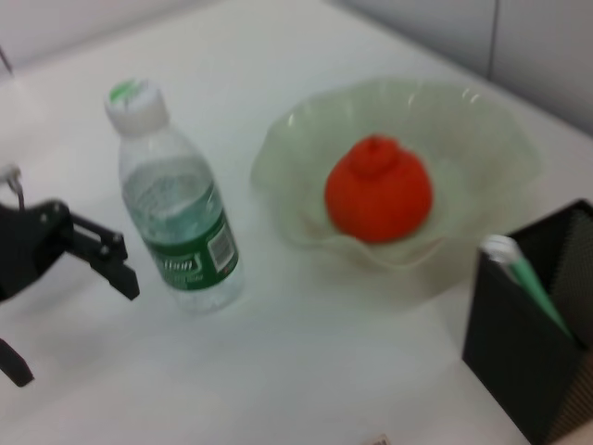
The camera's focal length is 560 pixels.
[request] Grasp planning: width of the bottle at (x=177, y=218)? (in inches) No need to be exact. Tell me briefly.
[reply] Looks like 2 inches.
